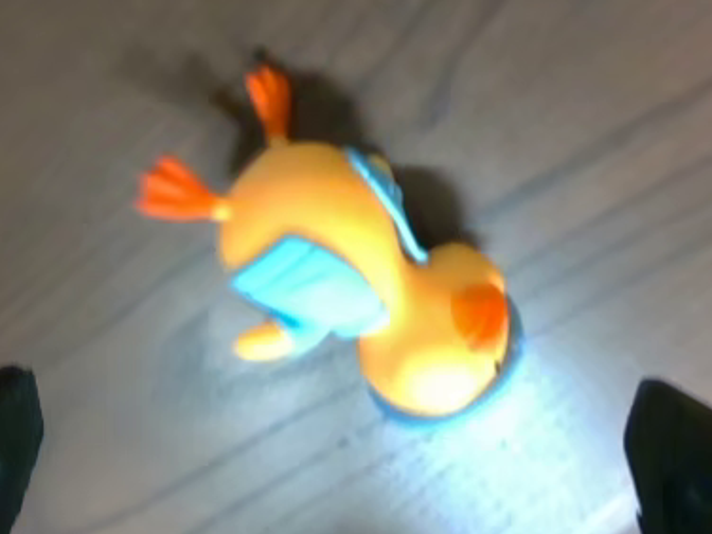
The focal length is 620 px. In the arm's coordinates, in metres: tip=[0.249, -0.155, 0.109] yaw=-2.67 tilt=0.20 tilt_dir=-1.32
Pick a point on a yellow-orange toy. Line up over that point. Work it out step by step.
Yellow-orange toy: pixel (326, 260)
Where the gripper would land: (313, 270)
Gap right in the picture ≈ 0.004 m
Gap up in the picture ≈ 0.003 m
Picture right, in the arm's axes = (cos(yaw), sin(yaw)) = (cos(-2.67), sin(-2.67)) = (-0.891, -0.454)
Picture up, in the arm's axes = (-sin(yaw), cos(yaw)) = (0.454, -0.891)
Move = gap right · picture right + gap up · picture up = 0.004 · (-0.891, -0.454) + 0.003 · (0.454, -0.891) = (-0.002, -0.004) m
New position = tip + move = (0.249, -0.155) + (-0.002, -0.004) = (0.247, -0.159) m
Distance to move = √((-0.002)² + (-0.004)²) = 0.004 m
Lined up before moving (within 0.02 m)? 0.004 < 0.02, so yes
